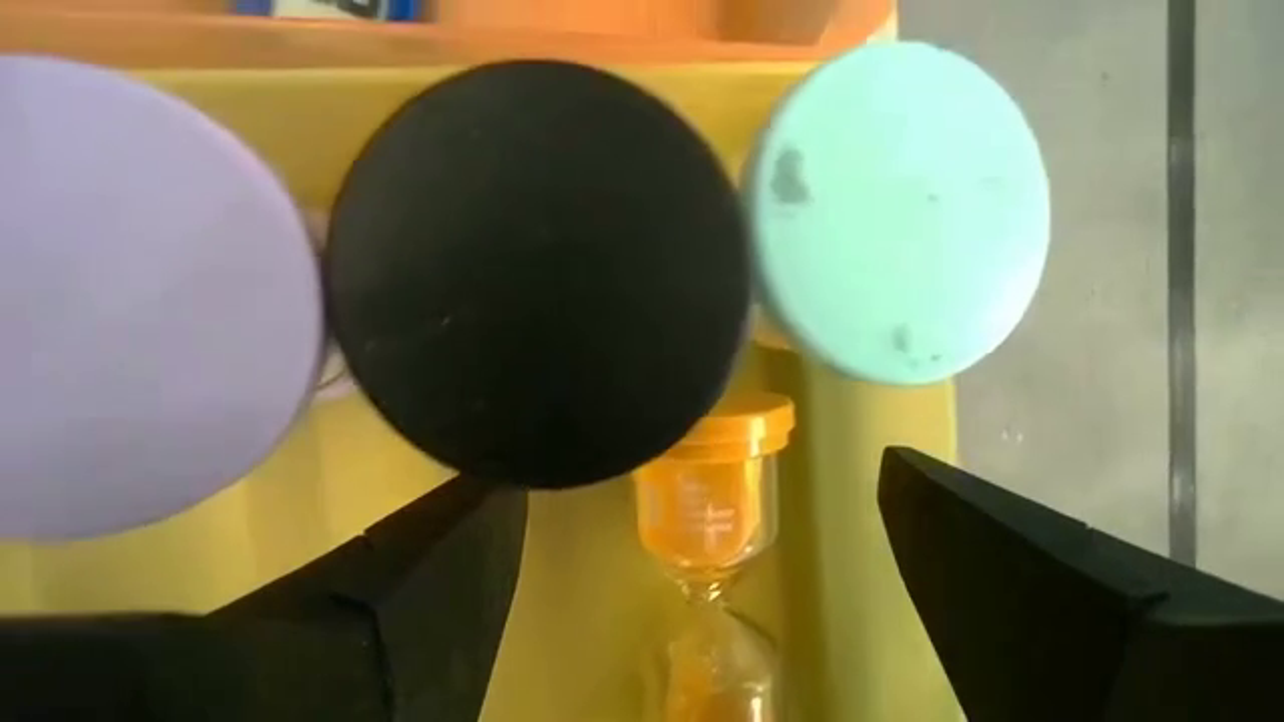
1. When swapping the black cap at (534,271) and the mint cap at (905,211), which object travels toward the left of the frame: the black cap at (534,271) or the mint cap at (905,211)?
the mint cap
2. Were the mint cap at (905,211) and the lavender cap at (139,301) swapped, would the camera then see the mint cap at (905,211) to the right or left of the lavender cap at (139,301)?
left
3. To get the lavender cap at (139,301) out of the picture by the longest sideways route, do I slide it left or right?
right
